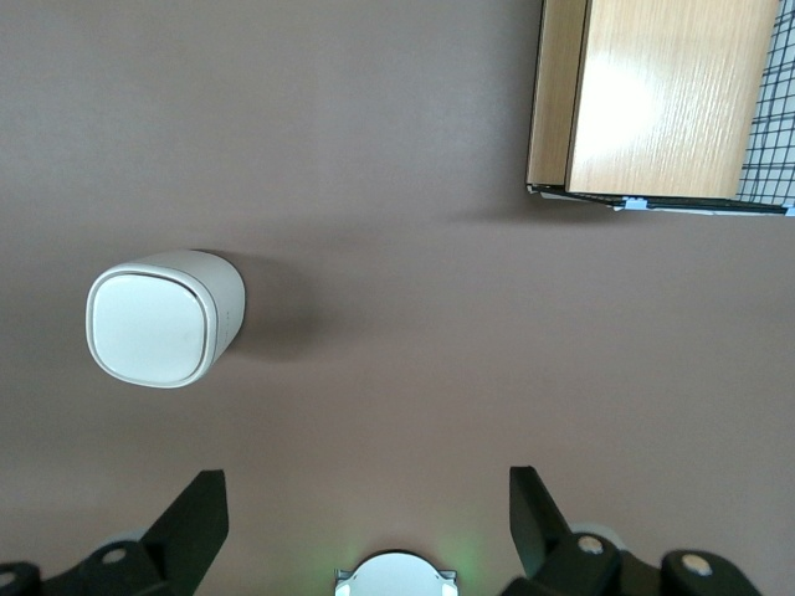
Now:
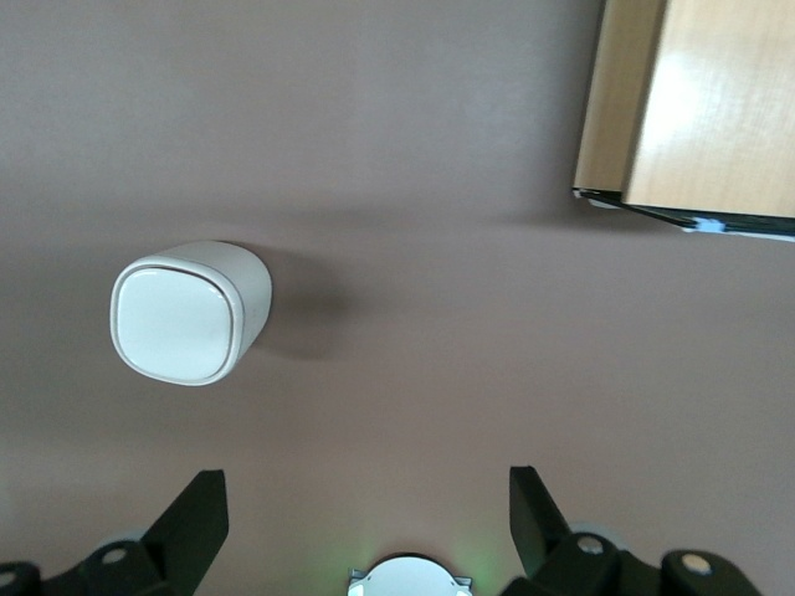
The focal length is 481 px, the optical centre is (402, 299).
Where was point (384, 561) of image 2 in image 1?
[370, 559]
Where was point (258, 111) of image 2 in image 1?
[225, 123]
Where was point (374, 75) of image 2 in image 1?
[334, 85]
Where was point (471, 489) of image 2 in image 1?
[449, 481]
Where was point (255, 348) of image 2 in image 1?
[231, 351]
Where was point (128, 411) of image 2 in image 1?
[108, 423]
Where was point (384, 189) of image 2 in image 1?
[349, 193]
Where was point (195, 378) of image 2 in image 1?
[171, 380]
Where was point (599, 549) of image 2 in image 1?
on the gripper
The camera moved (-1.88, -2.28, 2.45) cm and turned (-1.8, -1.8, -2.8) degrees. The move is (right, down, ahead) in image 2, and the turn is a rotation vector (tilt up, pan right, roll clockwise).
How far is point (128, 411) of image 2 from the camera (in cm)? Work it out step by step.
Match in image 1: (108, 423)
Lens distortion: small
With the camera's turn undone = (108, 423) rotated by (1.8, 1.8, 2.8) degrees = (125, 391)
Disparity in y = 391 - 411 = -20 px
Pixels from centre = 391 - 299 = 92 px
Depth = (focal length × move down - pixels from centre × move ahead) / disparity = (481 × (-2.28) - 92 × 2.45) / (-20) = (-1096.68 - 225.4) / (-20) = -1322.08 / (-20) = 66.1 cm
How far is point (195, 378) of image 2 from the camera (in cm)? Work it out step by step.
Match in image 1: (171, 380)
Lens distortion: small
With the camera's turn undone = (171, 380) rotated by (1.8, 1.8, 2.8) degrees = (187, 353)
Disparity in y = 353 - 378 = -25 px
Pixels from centre = 353 - 299 = 54 px
Depth = (focal length × move down - pixels from centre × move ahead) / disparity = (481 × (-2.28) - 54 × 2.45) / (-25) = (-1096.68 - 132.3) / (-25) = -1228.98 / (-25) = 49.2 cm
